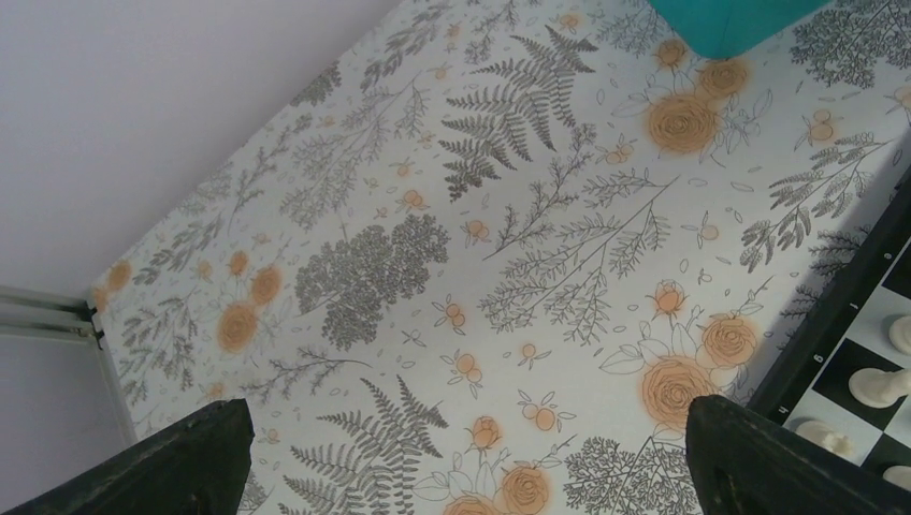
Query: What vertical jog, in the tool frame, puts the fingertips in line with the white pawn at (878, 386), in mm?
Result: 76 millimeters down
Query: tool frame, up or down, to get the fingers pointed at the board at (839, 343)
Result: Down
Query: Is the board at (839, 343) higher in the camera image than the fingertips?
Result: Yep
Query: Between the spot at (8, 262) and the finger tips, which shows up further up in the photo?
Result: The spot at (8, 262)
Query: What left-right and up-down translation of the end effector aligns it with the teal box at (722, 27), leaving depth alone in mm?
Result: 158 millimeters to the right, then 80 millimeters up
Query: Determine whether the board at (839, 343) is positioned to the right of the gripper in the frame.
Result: Yep
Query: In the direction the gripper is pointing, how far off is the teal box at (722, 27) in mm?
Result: Roughly 247 millimeters
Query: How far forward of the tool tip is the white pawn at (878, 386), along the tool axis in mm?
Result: Roughly 102 millimeters
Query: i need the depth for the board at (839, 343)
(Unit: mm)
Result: Roughly 231 millimeters
